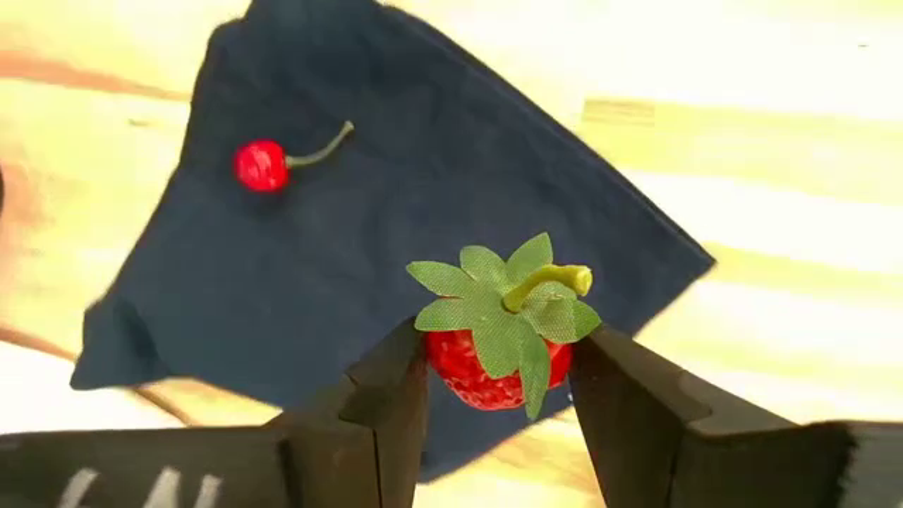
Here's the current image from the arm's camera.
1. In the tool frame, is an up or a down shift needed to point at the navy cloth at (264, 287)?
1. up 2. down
2
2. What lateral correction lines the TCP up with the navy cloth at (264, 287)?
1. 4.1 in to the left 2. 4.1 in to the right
1
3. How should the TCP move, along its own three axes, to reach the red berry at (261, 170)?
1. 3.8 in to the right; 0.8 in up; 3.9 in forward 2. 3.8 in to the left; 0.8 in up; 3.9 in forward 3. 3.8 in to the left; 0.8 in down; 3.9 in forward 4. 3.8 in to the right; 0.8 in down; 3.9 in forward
2
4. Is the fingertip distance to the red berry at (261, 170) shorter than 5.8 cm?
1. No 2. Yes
1
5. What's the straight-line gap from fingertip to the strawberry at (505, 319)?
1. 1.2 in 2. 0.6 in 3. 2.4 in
2
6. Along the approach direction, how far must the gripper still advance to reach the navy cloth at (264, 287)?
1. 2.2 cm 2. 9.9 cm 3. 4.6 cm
2
